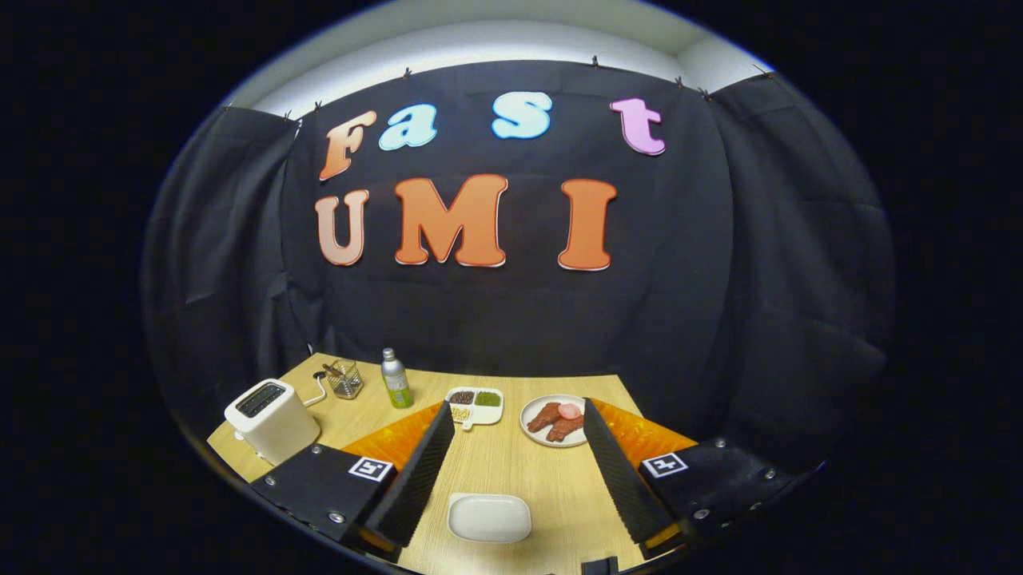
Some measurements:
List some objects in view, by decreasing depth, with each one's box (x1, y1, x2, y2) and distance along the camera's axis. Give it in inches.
1. black curtain: [281, 61, 732, 415]; 30.6 in
2. orange letter: [315, 190, 368, 266]; 30.3 in
3. orange letter: [396, 174, 508, 267]; 28.2 in
4. orange letter: [558, 179, 616, 271]; 27.0 in
5. orange letter: [319, 110, 376, 181]; 26.1 in
6. blue letter: [379, 104, 437, 151]; 25.3 in
7. white divided plate: [519, 394, 587, 447]; 24.2 in
8. blue letter: [492, 92, 552, 139]; 24.0 in
9. white divided plate: [445, 387, 505, 425]; 23.2 in
10. brown fried chicken: [527, 402, 561, 433]; 23.0 in
11. purple letter: [611, 98, 666, 156]; 22.8 in
12. wire utensil holder: [324, 359, 364, 399]; 22.6 in
13. green silver bottle: [381, 347, 413, 409]; 21.9 in
14. brown fried chicken: [547, 415, 584, 442]; 21.1 in

